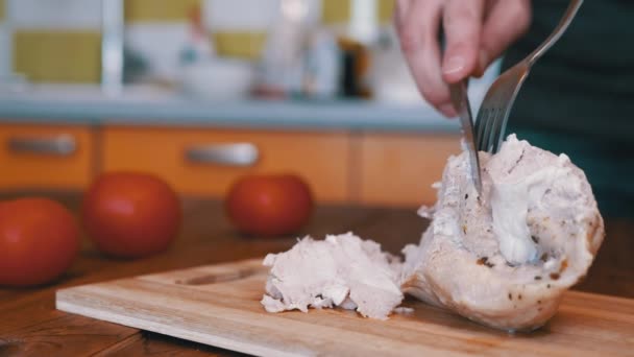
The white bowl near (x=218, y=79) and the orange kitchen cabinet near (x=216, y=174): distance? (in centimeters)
Estimated: 25.9cm.
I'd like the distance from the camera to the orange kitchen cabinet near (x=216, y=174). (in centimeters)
224.4cm from the camera.
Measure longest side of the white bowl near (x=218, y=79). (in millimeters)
Maybe 154mm.
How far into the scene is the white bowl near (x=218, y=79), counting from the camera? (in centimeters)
Estimated at 240.6cm.
